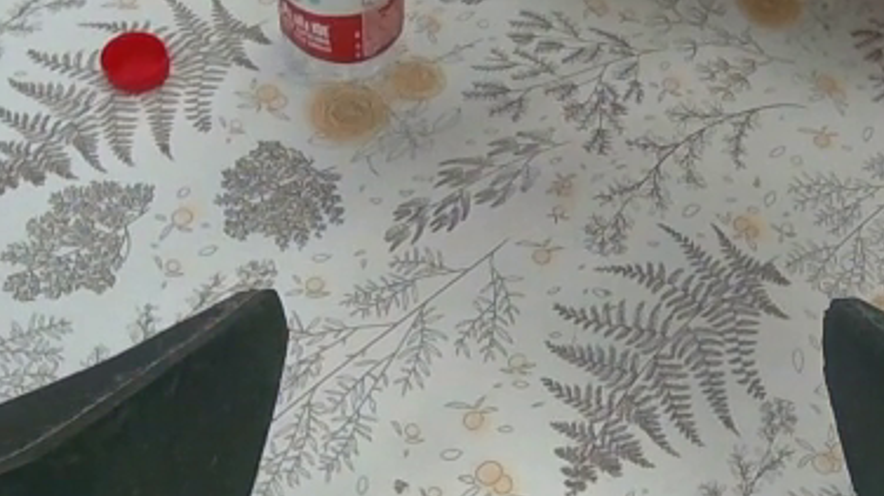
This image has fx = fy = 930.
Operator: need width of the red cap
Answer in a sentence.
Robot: A grasp on the red cap requires a jaw opening of about 1.3 inches.
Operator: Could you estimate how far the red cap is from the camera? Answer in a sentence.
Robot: The scene depth at the red cap is 18.2 inches.
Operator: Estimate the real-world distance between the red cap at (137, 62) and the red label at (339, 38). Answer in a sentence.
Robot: Taking depth into account, the red cap at (137, 62) and the red label at (339, 38) are 4.3 inches apart.
